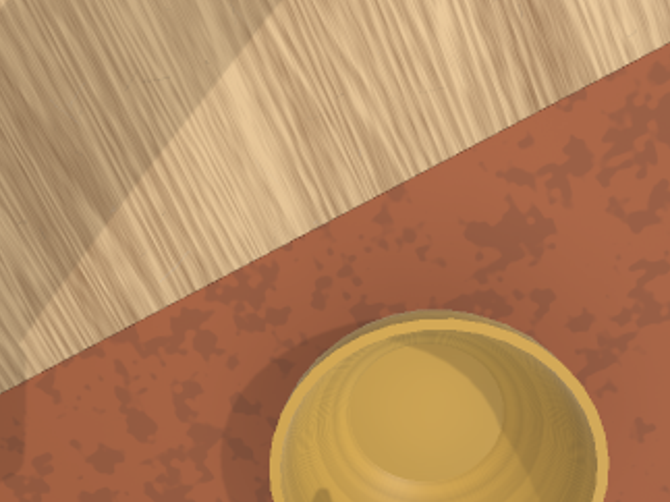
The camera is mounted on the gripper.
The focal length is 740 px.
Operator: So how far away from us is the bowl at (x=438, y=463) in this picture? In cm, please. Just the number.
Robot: 24
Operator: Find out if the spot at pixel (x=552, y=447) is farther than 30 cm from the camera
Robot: no
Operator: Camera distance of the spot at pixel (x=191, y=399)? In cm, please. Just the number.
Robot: 24
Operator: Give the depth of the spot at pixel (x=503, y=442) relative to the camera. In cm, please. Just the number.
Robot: 24
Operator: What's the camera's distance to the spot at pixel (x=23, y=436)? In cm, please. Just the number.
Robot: 25
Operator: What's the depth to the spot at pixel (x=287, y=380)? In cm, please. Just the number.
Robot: 24
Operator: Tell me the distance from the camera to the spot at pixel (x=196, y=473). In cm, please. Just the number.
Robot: 25
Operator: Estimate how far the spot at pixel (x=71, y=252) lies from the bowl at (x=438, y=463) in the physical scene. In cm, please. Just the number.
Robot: 13
